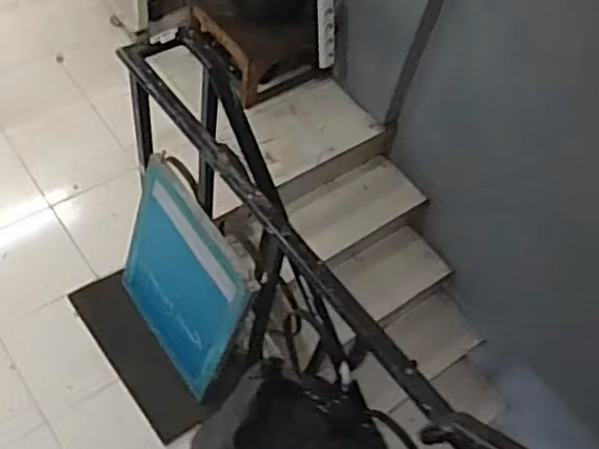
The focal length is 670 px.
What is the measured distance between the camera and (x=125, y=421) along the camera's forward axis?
6.053 feet

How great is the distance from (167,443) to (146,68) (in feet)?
3.286

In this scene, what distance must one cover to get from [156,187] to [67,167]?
87.1cm

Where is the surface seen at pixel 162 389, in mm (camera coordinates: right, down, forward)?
(-388, 466, 1897)

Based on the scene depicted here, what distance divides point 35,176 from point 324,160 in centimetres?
105.5

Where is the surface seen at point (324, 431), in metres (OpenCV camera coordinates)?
(0.050, 0.414, 1.351)

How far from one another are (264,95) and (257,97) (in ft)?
0.094

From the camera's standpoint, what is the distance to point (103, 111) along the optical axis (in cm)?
256.5

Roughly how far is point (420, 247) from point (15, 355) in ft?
4.903

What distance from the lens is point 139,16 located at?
2.585 metres

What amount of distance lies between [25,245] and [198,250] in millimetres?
805

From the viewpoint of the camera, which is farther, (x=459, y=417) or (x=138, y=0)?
(x=138, y=0)

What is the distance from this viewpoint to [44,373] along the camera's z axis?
6.193 feet

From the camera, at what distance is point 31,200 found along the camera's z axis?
7.600 feet

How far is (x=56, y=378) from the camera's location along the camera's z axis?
1882 millimetres

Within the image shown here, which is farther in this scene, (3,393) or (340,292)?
(3,393)

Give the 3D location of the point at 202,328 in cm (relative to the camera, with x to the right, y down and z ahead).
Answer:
(-25.1, 26.8, 173.4)

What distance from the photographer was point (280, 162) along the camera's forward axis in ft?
8.270

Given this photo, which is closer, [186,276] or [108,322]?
[186,276]

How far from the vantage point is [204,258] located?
1598 mm

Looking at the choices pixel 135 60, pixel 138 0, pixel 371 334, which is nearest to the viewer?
pixel 371 334

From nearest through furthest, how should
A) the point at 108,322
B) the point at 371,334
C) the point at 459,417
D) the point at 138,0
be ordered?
the point at 459,417 → the point at 371,334 → the point at 108,322 → the point at 138,0

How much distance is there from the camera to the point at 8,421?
1.808 metres
